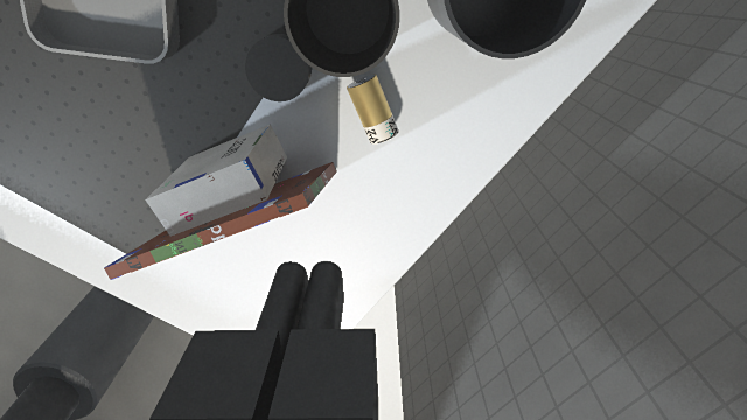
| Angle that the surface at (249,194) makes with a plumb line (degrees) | 90° |
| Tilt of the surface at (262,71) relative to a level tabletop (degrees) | 0° |
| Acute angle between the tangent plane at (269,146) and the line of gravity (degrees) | 0° |
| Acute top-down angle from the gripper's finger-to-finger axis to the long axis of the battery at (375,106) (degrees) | 70° |
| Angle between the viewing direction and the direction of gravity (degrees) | 27° |
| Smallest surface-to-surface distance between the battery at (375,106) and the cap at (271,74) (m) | 0.030 m |
